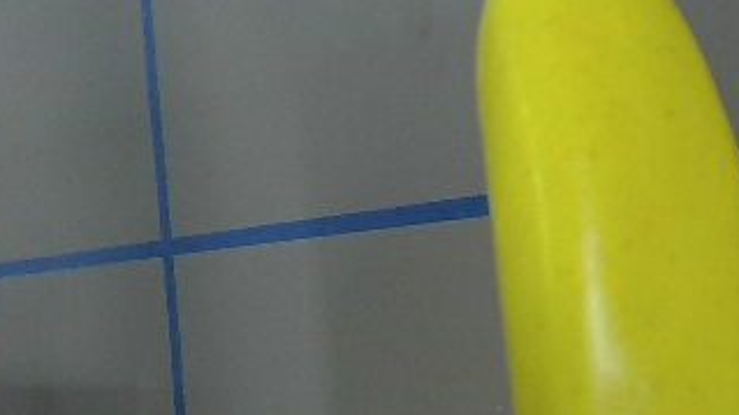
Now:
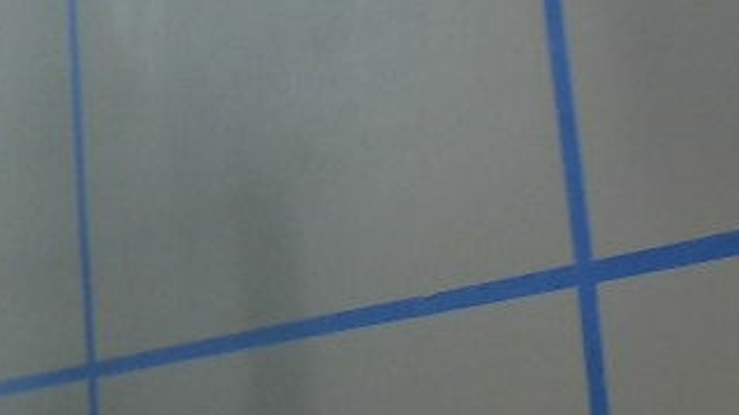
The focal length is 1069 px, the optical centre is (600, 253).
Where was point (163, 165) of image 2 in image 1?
[251, 23]
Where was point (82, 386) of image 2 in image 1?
[156, 263]
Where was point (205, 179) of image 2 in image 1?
[304, 40]
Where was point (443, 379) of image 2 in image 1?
hidden
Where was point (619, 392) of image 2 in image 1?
out of view
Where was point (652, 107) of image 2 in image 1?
out of view
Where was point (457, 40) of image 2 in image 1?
out of view
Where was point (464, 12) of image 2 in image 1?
out of view
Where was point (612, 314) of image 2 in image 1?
out of view
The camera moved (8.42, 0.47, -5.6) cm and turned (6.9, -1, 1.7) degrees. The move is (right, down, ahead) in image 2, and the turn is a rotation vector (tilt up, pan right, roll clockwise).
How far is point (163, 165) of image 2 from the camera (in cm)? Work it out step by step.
Match in image 1: (251, 23)
Lens distortion: small
Without the rotation = (251, 23) rotated by (-6.9, 1, -1.7) degrees = (273, 166)
Parallax in x = 273 - 163 = 110 px
Pixels from centre = 273 - 600 = -327 px
Depth = (focal length * move right - pixels from centre * move ahead) / parallax = (1069 * 8.42 - (-327) * (-5.6)) / 110 = (9000.98 - 1831.2) / 110 = 7169.78 / 110 = 65.2 cm
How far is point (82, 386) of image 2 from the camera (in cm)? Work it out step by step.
Match in image 1: (156, 263)
Lens distortion: small
Without the rotation = (156, 263) rotated by (-6.9, 1, -1.7) degrees = (176, 405)
Parallax in x = 176 - 82 = 94 px
Pixels from centre = 176 - 600 = -424 px
Depth = (focal length * move right - pixels from centre * move ahead) / parallax = (1069 * 8.42 - (-424) * (-5.6)) / 94 = (9000.98 - 2374.4) / 94 = 6626.58 / 94 = 70.5 cm
